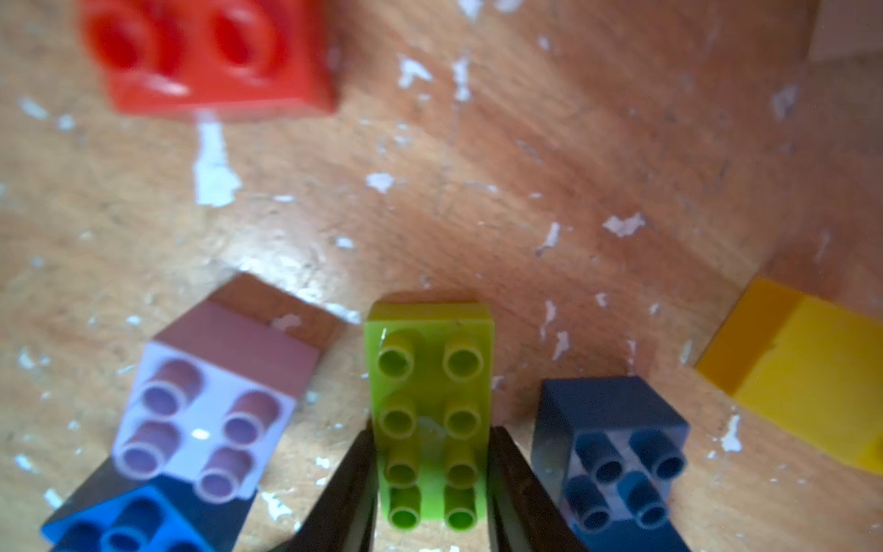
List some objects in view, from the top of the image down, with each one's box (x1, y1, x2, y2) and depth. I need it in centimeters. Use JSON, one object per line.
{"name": "red toy brick", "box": [80, 0, 336, 120], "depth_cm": 4.5}
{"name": "pink toy brick", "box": [112, 301, 319, 504], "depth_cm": 6.8}
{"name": "blue toy brick", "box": [531, 377, 689, 536], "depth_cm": 7.8}
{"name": "blue toy brick", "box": [42, 459, 254, 552], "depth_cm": 7.4}

